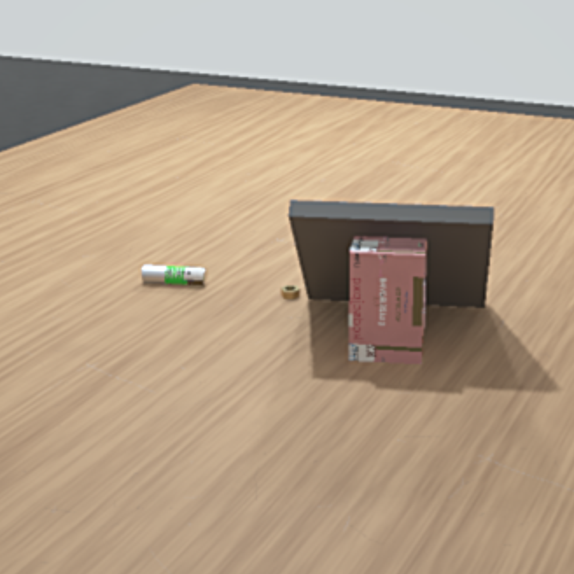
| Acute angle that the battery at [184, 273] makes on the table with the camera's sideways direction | 9 degrees |
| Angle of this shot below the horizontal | 22 degrees |
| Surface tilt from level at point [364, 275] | 90 degrees |
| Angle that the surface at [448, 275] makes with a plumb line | 42 degrees |
